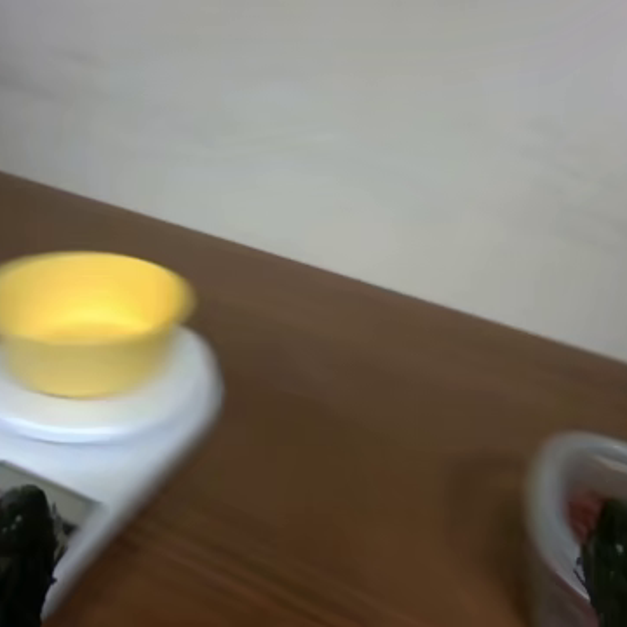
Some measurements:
**Give me the range from the camera to the round white platform at (51, 418). In m, please.**
0.312m.

**Give me the range from the camera to the container at (79, 312). In m, please.**
0.393m.

**Checking alignment with the container at (79, 312): does the arm go left or right?**
Left.

**Should the end effector go left or right so it's aligned with the round white platform at (51, 418)?**
Left.

